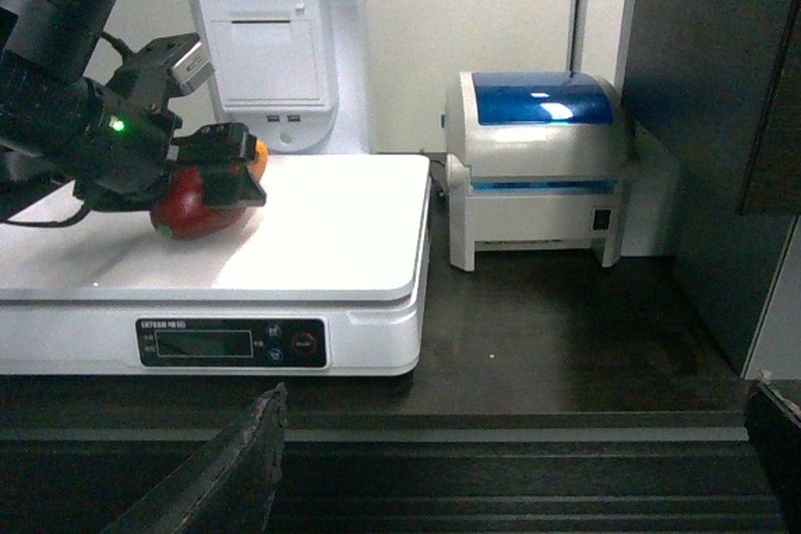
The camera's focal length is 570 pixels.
| end effector advance needed to reach the scale | 9 inches |
| lateral move to align with the scale | 8 inches left |
